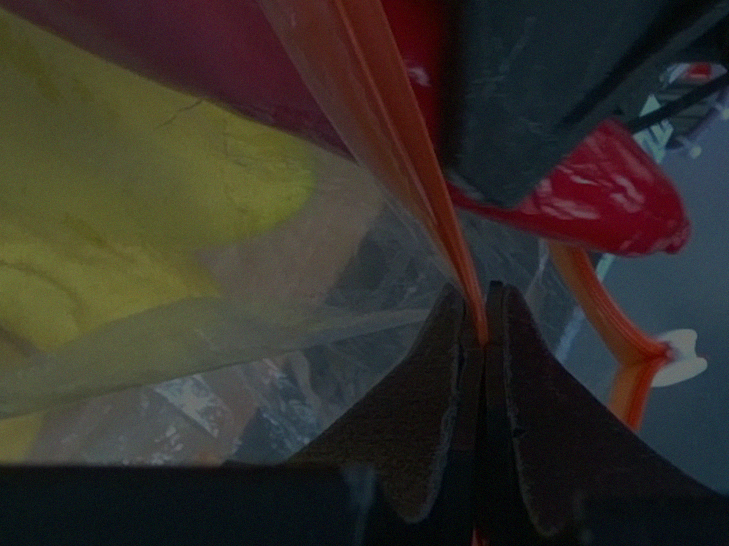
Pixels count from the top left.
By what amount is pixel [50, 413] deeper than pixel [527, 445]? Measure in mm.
245 millimetres behind.

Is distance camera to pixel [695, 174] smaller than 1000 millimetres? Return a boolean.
True

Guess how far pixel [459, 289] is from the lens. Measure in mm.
Somewhere near 126 millimetres.

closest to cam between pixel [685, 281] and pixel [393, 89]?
Closer: pixel [393, 89]

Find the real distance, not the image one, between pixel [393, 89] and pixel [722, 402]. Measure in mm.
My estimate is 626 millimetres.

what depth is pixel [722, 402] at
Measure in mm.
Estimated at 663 millimetres.

